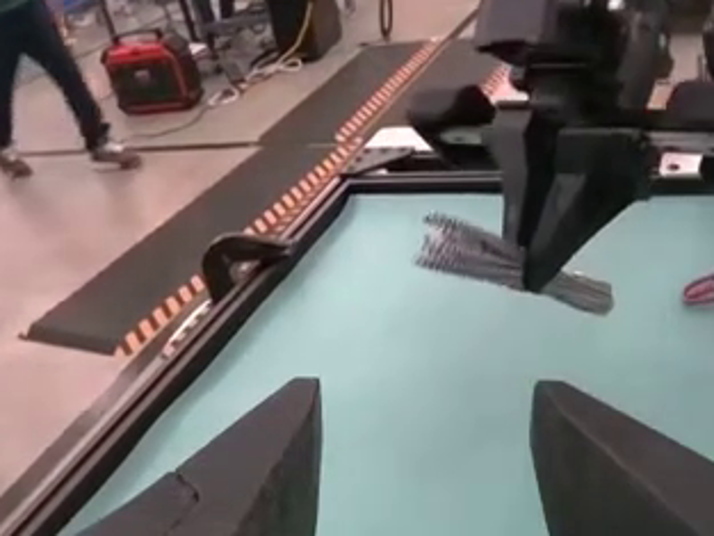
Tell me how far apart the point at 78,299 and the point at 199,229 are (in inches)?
20.16

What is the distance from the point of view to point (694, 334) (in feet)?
1.478

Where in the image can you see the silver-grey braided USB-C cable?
(505, 263)

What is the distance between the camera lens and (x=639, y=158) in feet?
1.133

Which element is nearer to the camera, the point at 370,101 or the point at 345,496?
the point at 345,496

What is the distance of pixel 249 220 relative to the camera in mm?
2719

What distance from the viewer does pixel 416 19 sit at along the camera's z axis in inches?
174.24

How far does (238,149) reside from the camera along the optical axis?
3403 millimetres

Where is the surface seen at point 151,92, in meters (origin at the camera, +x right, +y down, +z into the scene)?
(-1.156, -0.989, 4.181)

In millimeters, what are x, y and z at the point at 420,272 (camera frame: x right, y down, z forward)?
(50, 4, 583)

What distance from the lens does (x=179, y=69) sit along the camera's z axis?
13.333ft

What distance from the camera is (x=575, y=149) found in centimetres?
34.8

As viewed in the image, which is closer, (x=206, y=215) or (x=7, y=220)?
(x=206, y=215)

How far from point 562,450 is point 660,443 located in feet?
0.044

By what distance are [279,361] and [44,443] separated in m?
1.628

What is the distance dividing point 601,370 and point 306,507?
385 mm

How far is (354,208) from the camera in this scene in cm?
70.5

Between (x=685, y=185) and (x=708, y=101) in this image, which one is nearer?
(x=708, y=101)
